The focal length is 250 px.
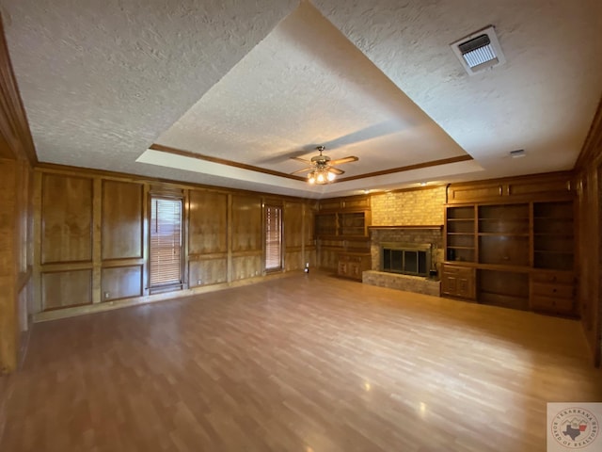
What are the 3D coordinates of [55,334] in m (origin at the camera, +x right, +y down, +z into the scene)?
(-3.56, 1.57, 3.67)

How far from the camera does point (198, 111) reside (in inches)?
115

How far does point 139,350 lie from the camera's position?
319 cm

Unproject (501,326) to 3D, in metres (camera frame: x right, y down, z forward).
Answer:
(3.20, 1.60, 4.04)

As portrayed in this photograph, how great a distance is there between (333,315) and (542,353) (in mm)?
2749

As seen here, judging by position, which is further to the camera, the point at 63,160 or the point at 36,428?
the point at 63,160

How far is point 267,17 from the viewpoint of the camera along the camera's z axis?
3.99 ft

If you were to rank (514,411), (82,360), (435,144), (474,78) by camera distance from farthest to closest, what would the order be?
(435,144) > (82,360) > (514,411) > (474,78)

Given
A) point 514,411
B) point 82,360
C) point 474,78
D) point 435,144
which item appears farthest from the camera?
point 435,144

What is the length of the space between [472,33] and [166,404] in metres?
3.39

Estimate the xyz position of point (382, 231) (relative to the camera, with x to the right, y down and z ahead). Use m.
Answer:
(2.38, 0.15, 7.43)

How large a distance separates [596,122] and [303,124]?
2893 millimetres

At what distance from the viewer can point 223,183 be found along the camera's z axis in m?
5.96

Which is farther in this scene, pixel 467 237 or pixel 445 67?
pixel 467 237

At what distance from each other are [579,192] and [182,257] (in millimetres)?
7577

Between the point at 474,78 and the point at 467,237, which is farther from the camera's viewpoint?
the point at 467,237

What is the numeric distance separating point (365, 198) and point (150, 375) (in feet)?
21.8

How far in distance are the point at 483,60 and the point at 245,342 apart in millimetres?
3681

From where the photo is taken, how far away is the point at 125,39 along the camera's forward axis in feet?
4.51

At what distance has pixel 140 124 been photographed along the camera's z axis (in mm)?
2607

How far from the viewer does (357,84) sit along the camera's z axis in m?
2.34

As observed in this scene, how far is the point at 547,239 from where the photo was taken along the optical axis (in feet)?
16.3

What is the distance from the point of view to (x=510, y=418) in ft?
6.67
